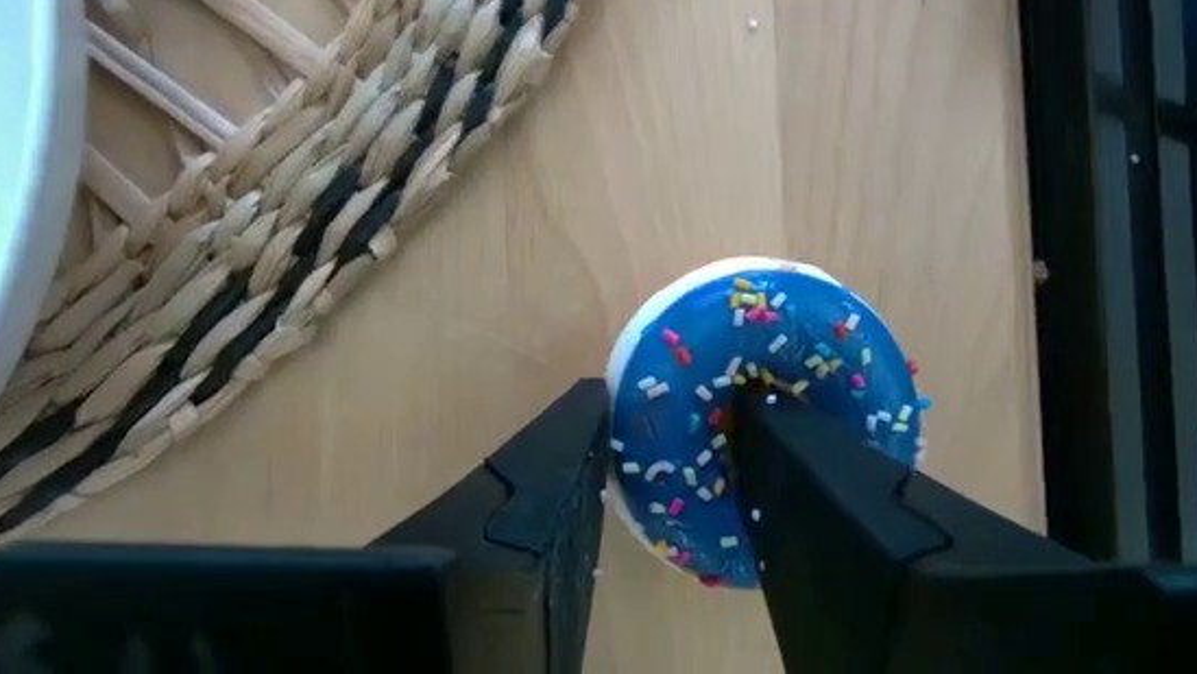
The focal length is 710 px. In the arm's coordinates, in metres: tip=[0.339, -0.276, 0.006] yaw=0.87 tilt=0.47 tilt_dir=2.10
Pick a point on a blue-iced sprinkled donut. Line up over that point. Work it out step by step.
Blue-iced sprinkled donut: at (757, 317)
Spot straight below the gripper: (651, 411)
Gap right in the picture ≈ 0.010 m
Gap up in the picture ≈ 0.013 m
Picture right, in the arm's axes = (cos(yaw), sin(yaw)) = (cos(0.87), sin(0.87)) = (0.645, 0.764)
Picture up, in the arm's axes = (-sin(yaw), cos(yaw)) = (-0.764, 0.645)
Move = gap right × picture right + gap up × picture up = 0.010 × (0.645, 0.764) + 0.013 × (-0.764, 0.645) = (-0.003, 0.016) m
New position = tip + move = (0.339, -0.276) + (-0.003, 0.016) = (0.336, -0.260) m
Distance to move = √((-0.003)² + 0.016²) = 0.016 m
Lined up before the move (within 0.02 m)? 0.016 < 0.02, so yes
